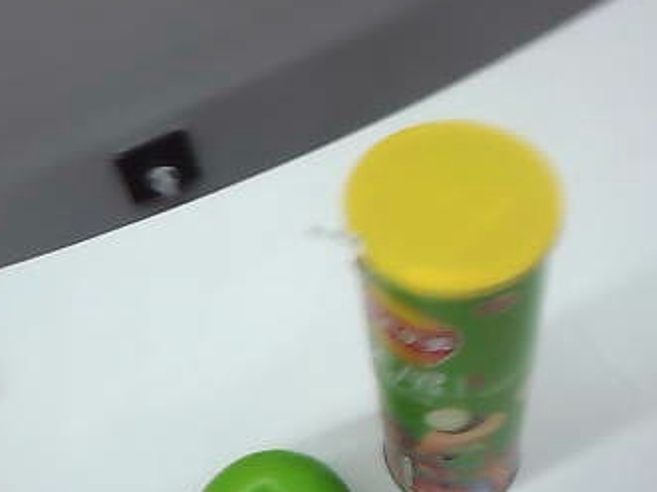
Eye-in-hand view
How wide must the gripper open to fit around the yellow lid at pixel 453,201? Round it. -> 7 cm.
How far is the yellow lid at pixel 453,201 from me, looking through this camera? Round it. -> 30 cm.
